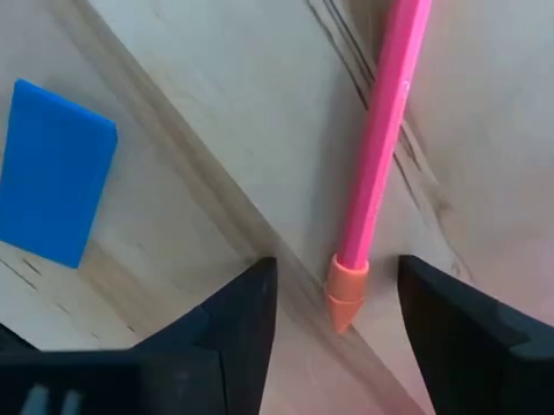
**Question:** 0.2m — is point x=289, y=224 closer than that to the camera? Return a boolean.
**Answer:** True

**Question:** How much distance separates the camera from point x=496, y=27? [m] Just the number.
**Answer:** 0.07

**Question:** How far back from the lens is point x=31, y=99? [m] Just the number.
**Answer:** 0.08

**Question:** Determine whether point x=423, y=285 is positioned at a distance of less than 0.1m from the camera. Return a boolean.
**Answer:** True

